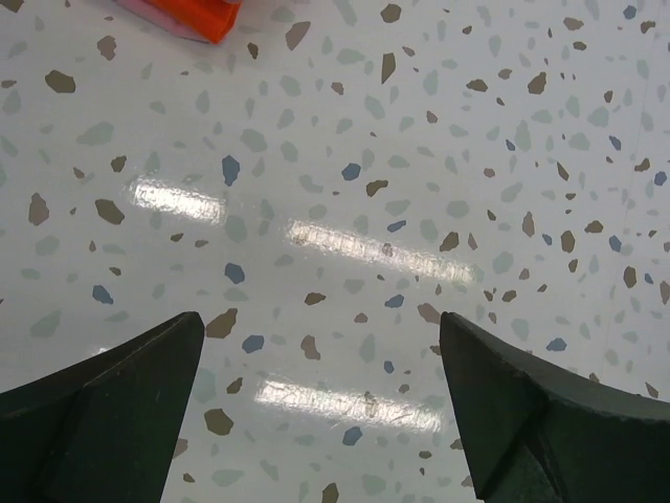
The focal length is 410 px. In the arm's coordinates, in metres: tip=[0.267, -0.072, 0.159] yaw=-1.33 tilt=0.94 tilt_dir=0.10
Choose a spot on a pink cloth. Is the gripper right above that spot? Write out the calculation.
Pink cloth: pixel (175, 26)
Where the gripper would land: (287, 305)
Gap right in the image ≈ -0.084 m
Gap up in the image ≈ 0.196 m
Image right, in the arm's axes = (cos(yaw), sin(yaw)) = (cos(-1.33), sin(-1.33)) = (0.238, -0.971)
Image up, in the arm's axes = (-sin(yaw), cos(yaw)) = (0.971, 0.238)
Move = gap right × image right + gap up × image up = -0.084 × (0.238, -0.971) + 0.196 × (0.971, 0.238) = (0.170, 0.128) m
Goal = tip + move = (0.267, -0.072) + (0.170, 0.128) = (0.437, 0.056) m
Distance to move = √(0.170² + 0.128²) = 0.213 m
Lined up (within 0.02 m)? 0.213 ≥ 0.02, so no
